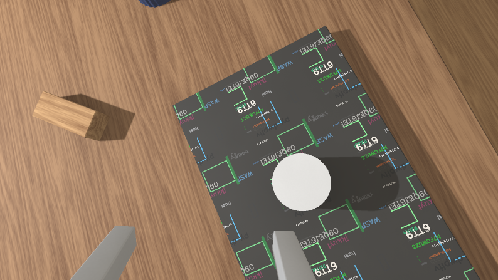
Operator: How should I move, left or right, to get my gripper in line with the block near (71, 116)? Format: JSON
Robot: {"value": "left"}
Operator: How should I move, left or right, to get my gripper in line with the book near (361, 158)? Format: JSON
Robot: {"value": "right"}
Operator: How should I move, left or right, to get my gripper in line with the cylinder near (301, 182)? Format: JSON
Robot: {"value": "right"}
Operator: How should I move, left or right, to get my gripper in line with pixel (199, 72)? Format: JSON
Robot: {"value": "left"}
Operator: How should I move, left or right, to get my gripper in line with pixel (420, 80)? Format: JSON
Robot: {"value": "right"}
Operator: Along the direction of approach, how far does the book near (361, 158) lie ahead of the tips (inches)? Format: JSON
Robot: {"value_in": 4.7}
